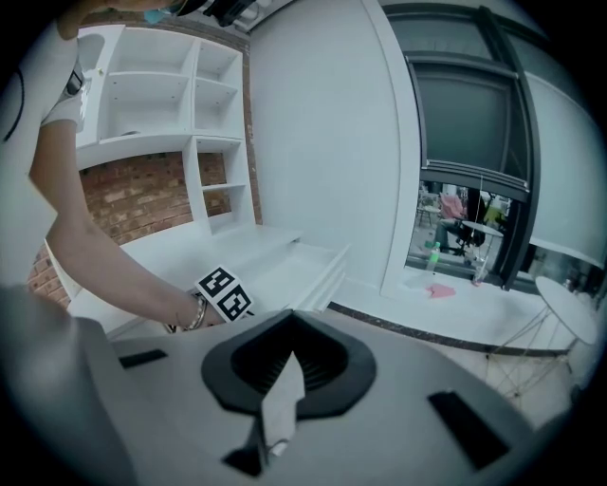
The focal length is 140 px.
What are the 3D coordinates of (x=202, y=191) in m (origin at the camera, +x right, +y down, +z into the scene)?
(-0.441, -0.232, 0.558)

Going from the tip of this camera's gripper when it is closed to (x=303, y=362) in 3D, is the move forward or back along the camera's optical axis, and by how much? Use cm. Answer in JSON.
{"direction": "back", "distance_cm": 1.8}

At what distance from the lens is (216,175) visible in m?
0.833

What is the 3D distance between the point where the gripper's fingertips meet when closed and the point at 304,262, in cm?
54.9

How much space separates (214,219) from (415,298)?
1.302 m

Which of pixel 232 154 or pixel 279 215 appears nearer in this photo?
pixel 232 154

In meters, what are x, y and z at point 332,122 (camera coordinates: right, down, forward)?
(0.176, -0.645, 0.634)

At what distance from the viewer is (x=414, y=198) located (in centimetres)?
54.9

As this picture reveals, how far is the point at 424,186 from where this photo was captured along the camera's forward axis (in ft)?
2.553

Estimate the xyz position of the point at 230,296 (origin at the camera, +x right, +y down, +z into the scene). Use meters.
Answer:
(-0.117, 0.093, 0.223)

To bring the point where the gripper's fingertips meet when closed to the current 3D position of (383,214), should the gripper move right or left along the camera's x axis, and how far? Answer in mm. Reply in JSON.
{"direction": "right", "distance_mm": 439}

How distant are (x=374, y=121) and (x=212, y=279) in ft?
2.905

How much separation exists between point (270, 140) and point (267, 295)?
0.999 m

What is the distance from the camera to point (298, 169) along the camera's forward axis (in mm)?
853

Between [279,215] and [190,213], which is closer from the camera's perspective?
[190,213]

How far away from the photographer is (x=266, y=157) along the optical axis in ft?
3.145

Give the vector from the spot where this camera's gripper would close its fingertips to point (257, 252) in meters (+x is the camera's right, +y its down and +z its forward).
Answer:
(-0.140, -0.019, 0.381)

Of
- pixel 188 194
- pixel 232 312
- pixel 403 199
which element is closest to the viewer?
pixel 232 312

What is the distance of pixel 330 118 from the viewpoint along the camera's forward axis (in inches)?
24.74

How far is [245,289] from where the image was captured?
0.808 feet

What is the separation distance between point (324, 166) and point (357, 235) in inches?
17.27

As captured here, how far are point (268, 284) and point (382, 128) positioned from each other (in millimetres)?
867

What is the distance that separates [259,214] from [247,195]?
0.420 metres

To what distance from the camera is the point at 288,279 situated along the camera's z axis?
0.542 m

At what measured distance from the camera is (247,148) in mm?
961

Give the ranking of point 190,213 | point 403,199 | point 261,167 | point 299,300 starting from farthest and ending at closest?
1. point 261,167
2. point 190,213
3. point 403,199
4. point 299,300

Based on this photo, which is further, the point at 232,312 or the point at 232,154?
the point at 232,154
